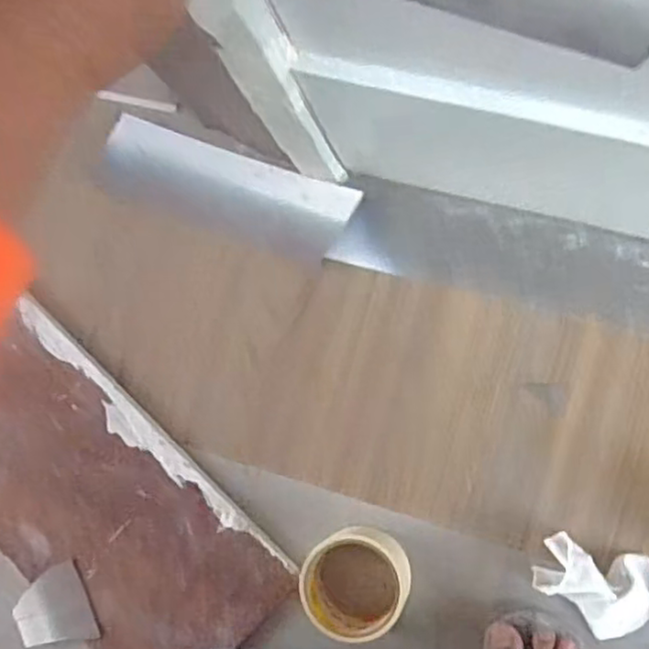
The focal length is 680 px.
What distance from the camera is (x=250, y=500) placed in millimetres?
630

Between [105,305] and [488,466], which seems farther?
[105,305]

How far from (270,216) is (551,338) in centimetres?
28.5

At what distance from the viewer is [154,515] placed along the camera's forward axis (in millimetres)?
645

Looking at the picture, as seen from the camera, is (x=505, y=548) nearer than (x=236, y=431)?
Yes

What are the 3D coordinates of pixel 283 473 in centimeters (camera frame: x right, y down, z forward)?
(-3.8, 14.0, 63.3)

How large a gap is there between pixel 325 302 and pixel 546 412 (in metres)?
0.23

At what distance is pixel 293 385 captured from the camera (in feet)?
2.11

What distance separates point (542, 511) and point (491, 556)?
61mm

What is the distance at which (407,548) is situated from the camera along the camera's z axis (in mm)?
596

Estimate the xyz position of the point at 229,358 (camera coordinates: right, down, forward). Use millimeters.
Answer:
(-90, 34, 656)

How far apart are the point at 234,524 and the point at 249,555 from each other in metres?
0.03

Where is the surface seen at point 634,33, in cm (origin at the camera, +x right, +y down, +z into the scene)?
(13.9, -12.9, 30.8)

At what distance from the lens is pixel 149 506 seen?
0.65m

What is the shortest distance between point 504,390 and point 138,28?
0.44m

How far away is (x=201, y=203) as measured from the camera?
0.69 metres

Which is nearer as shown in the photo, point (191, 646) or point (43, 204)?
point (191, 646)

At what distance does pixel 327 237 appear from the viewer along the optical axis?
2.107 ft

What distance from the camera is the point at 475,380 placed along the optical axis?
60.6 centimetres

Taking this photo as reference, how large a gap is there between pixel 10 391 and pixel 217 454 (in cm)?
21.2

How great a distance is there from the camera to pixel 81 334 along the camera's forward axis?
69.7cm
